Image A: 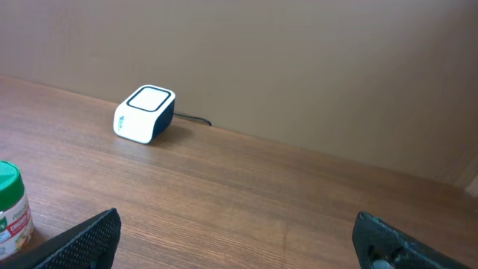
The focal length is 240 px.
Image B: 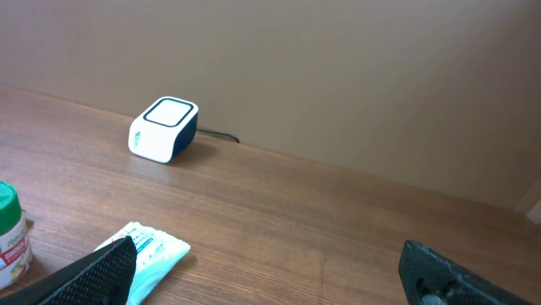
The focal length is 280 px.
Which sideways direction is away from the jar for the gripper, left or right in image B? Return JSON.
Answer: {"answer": "right"}
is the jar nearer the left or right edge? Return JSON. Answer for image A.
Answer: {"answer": "left"}
